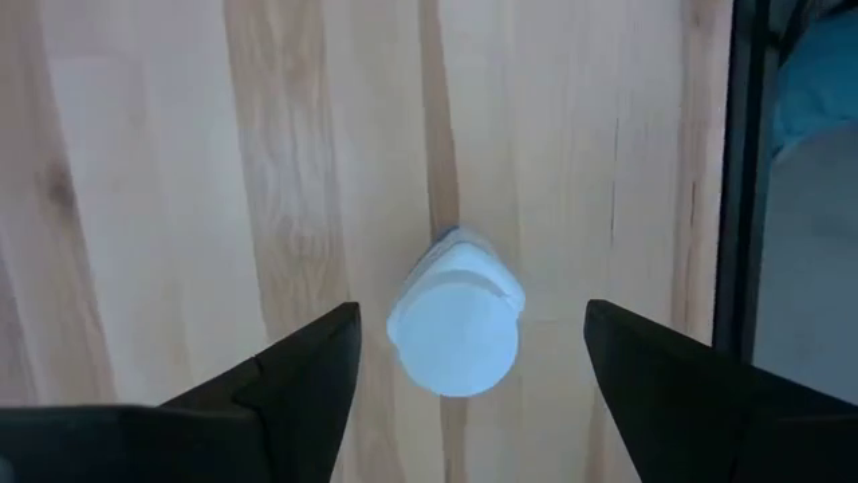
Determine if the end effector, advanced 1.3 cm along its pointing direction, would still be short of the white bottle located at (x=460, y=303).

Yep

